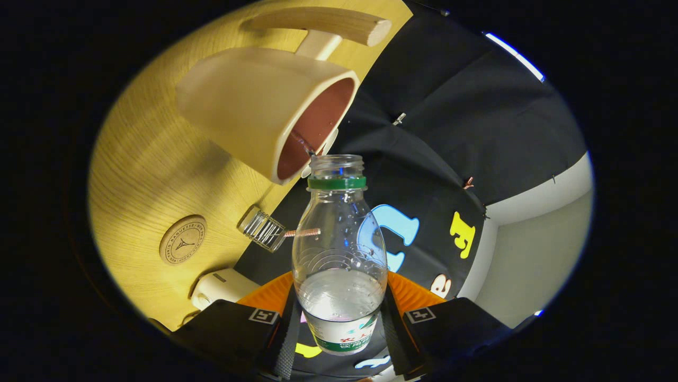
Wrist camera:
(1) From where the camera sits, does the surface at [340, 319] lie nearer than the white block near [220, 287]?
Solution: yes
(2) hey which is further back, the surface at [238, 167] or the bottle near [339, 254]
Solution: the surface at [238, 167]
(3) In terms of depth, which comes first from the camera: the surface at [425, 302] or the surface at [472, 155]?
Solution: the surface at [425, 302]
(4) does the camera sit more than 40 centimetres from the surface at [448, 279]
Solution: yes
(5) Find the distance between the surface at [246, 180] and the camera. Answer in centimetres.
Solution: roughly 29.4 centimetres
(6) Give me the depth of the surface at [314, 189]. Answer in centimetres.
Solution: roughly 9.5 centimetres
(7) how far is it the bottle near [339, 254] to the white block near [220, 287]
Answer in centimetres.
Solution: roughly 34.9 centimetres
